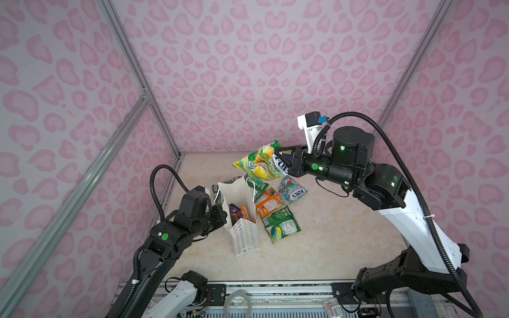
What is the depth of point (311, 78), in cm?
93.3
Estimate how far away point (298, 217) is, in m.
0.95
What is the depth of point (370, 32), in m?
0.79
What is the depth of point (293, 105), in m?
1.04
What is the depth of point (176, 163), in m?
1.22
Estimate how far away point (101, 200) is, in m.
0.69
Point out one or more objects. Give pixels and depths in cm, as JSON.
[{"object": "clear coiled tube", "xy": [243, 293], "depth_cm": 70.8}, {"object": "aluminium frame strut", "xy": [143, 99], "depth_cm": 90.2}, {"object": "small clear plastic packet", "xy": [332, 307], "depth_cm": 70.1}]
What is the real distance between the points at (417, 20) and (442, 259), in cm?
88.0
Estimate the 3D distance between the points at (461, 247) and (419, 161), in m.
0.59
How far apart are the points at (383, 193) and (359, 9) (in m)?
0.76
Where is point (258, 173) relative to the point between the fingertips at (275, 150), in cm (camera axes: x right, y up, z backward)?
-4.6, -6.1, -4.4
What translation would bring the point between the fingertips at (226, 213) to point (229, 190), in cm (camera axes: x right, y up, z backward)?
0.2, 7.6, -7.7
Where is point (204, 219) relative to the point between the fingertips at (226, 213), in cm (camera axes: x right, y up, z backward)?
-3.4, 1.7, 14.5
